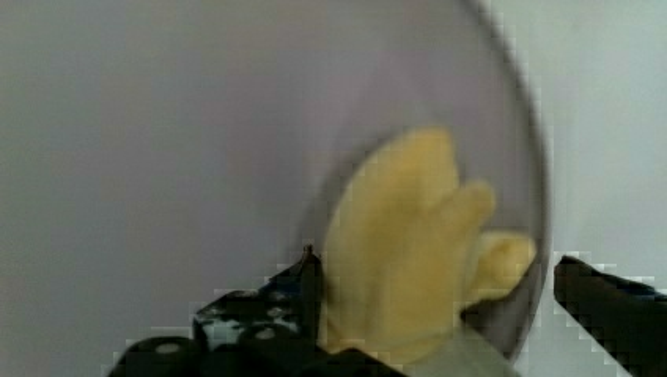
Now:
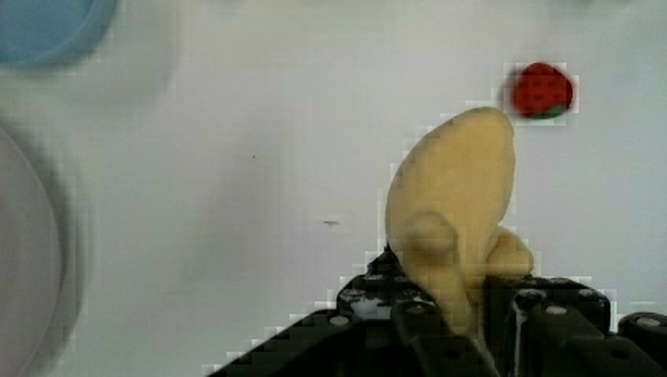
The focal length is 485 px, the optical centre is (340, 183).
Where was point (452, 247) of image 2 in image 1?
moved
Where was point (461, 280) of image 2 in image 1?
moved
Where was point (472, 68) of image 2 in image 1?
out of view
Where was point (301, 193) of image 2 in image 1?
out of view
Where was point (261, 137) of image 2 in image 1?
out of view
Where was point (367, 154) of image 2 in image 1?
out of view
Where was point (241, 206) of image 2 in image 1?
out of view
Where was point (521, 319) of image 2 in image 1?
on the gripper
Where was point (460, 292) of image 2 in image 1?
moved
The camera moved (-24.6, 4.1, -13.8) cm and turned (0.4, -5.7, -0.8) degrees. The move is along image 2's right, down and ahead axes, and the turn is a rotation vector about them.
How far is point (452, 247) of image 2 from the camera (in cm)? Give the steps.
Same point in image 1: it moved, so can't triangulate
Depth ≈ 14.4 cm
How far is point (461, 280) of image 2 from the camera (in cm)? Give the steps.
Same point in image 1: it moved, so can't triangulate
Depth ≈ 14.2 cm
